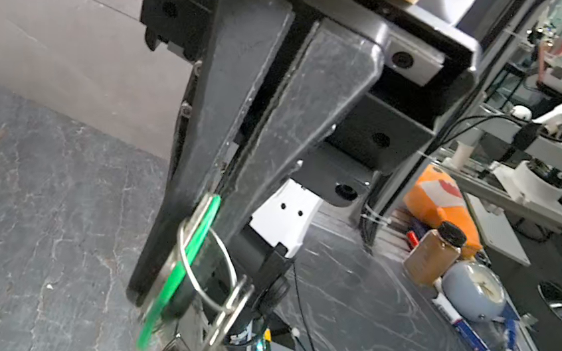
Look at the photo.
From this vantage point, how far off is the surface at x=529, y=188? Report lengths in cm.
128.6 centimeters
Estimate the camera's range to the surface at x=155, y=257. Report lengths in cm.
9.7 centimeters
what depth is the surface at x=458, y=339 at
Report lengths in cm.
77.3 centimeters
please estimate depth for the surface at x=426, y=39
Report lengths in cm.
13.9 centimeters
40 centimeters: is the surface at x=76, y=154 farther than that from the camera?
yes
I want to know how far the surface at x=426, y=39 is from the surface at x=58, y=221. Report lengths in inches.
21.1 inches
